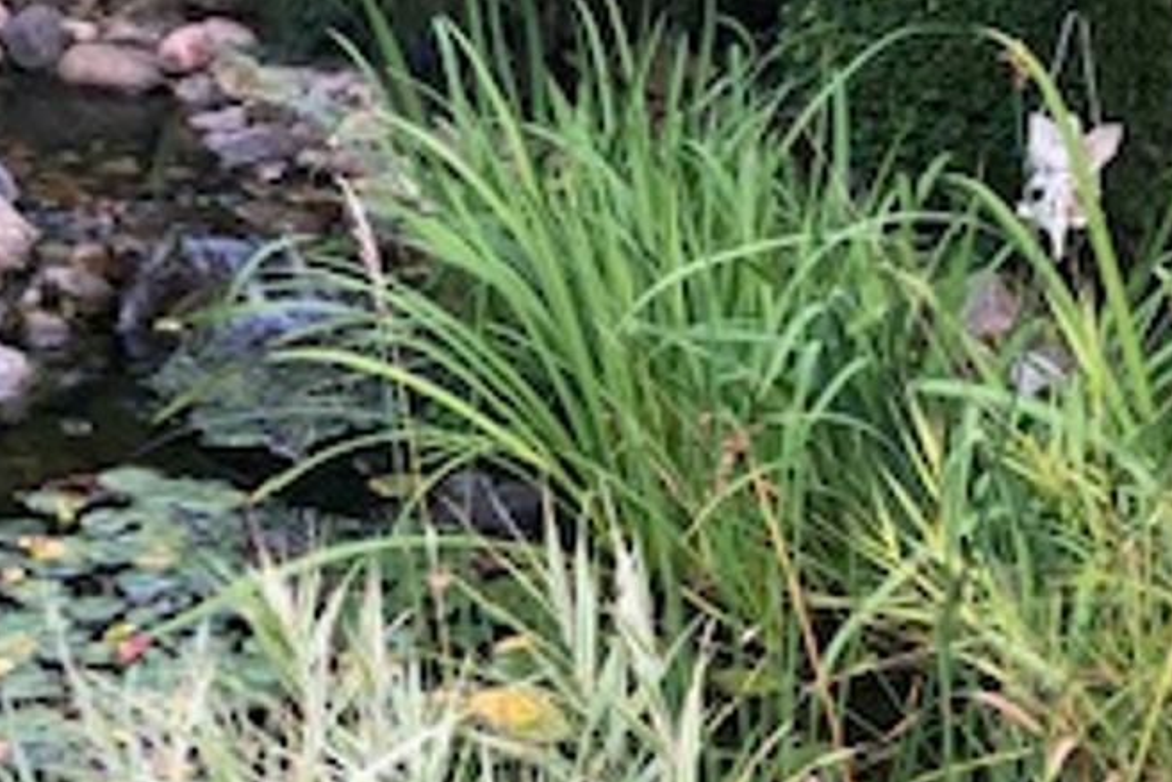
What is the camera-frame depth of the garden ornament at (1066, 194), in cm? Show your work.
Edge pixels: (1080, 131), (1060, 256)
Physical span across the view ≈ 10.9 cm
Apparent span = √((1080 − 1060)² + (256 − 131)²) = 127 px
Focal length ≈ 2770 px
Depth = focal length × physical span / apparent span = 2770 × 10.9 / 127 = 237.7 cm
